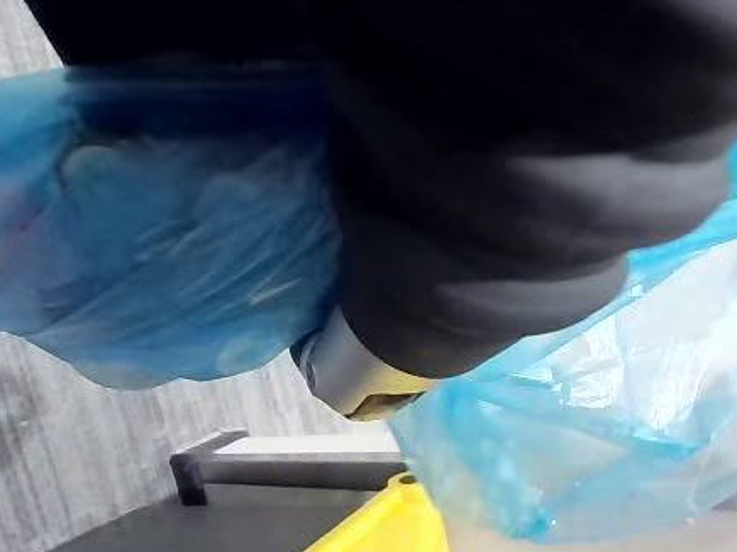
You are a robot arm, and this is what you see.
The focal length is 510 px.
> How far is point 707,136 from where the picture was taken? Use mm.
63 mm
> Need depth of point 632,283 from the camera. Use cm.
13.2 cm
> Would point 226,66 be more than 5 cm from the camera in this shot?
Yes
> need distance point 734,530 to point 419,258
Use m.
0.384 m
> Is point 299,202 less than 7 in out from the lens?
Yes
